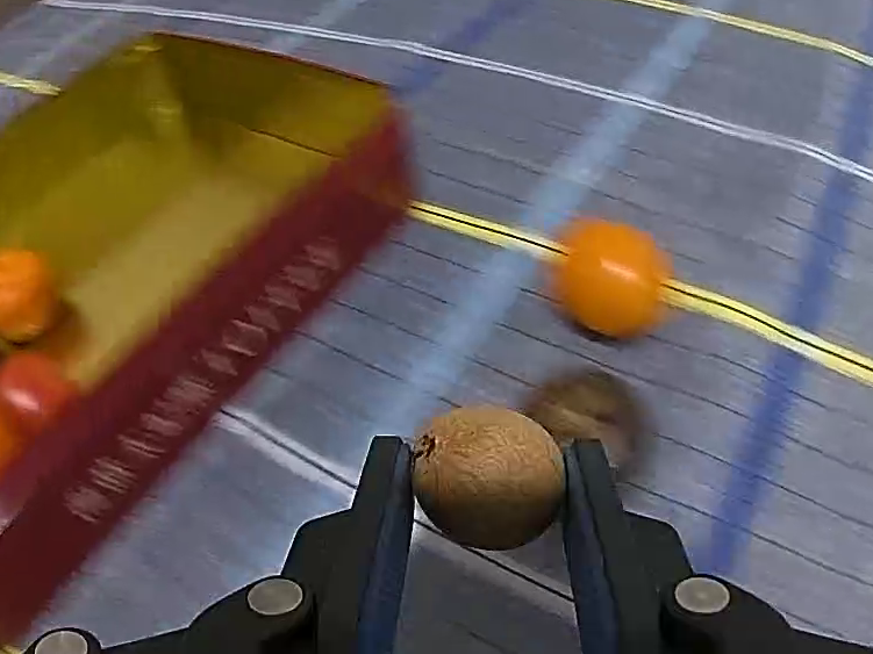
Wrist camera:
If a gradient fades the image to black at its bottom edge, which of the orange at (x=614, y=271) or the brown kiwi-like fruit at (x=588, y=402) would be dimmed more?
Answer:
the brown kiwi-like fruit
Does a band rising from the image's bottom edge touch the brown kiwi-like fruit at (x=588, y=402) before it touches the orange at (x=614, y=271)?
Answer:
yes
